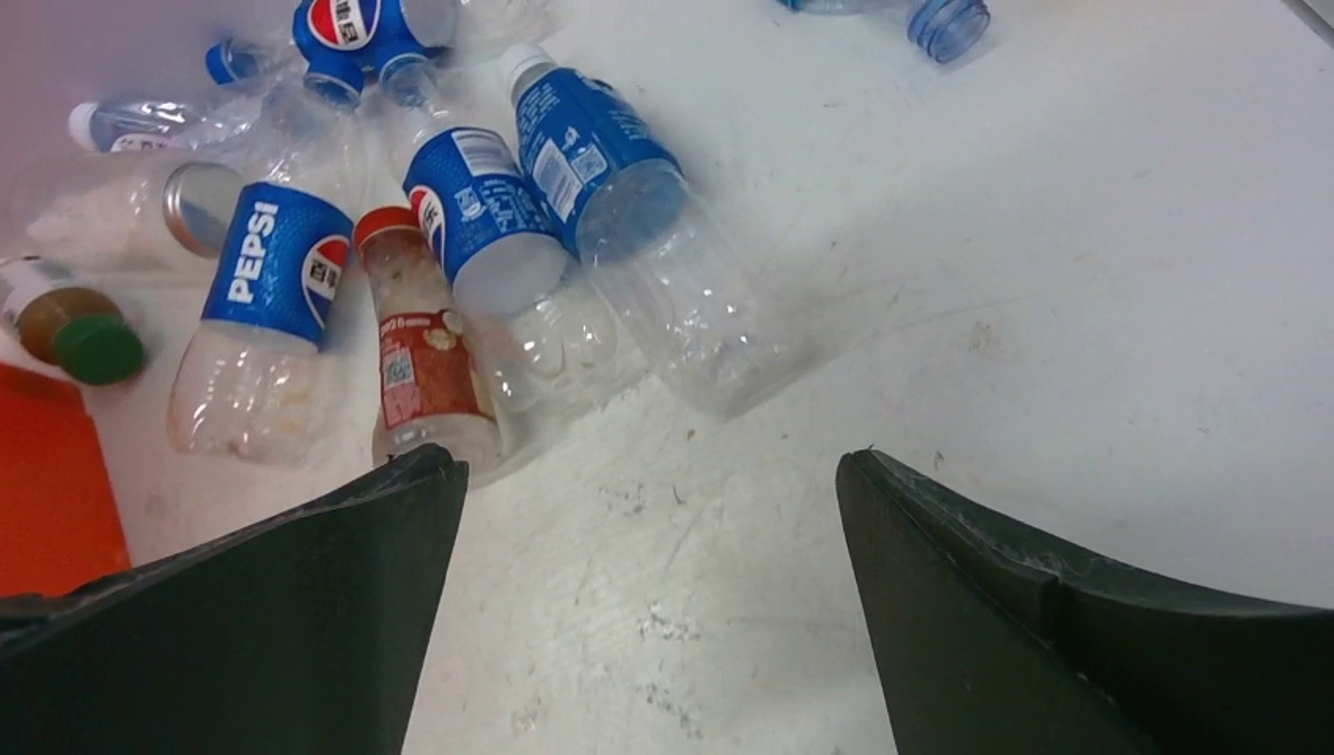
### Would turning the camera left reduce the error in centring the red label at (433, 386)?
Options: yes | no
yes

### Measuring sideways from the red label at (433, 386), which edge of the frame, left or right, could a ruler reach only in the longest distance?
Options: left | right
right

